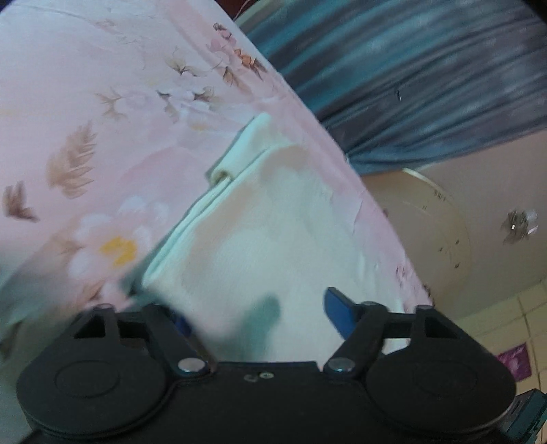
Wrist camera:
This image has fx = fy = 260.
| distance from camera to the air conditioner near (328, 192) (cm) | Air conditioner not found |
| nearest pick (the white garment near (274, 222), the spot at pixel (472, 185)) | white garment near (274, 222) |
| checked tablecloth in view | False |
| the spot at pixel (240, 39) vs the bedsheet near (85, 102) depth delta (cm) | 22.9 |
